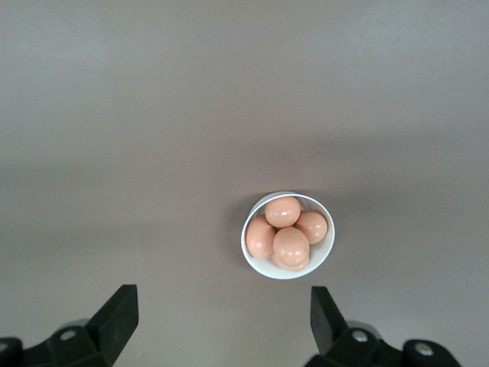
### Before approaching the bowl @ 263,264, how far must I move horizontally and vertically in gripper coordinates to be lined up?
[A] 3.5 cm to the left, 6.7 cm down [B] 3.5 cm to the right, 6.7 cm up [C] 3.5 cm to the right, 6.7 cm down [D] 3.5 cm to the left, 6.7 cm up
[C] 3.5 cm to the right, 6.7 cm down

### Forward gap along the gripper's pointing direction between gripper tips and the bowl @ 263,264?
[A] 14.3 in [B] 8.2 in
[B] 8.2 in

